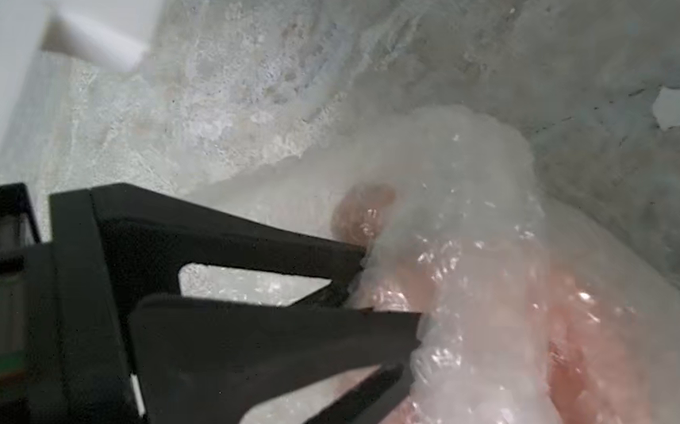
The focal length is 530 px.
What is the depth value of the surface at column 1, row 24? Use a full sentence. Relative to the camera, the surface at column 1, row 24 sits at a depth of 8 centimetres.
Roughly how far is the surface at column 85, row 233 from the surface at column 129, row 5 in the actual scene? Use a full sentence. Measured in 3D, the distance from the surface at column 85, row 233 to the surface at column 129, row 5 is 6 centimetres.
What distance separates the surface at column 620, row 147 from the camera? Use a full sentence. Seen from the camera, the surface at column 620, row 147 lies at a depth of 20 centimetres.
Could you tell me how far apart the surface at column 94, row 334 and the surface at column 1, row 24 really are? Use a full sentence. Between the surface at column 94, row 334 and the surface at column 1, row 24, the distance is 5 centimetres.
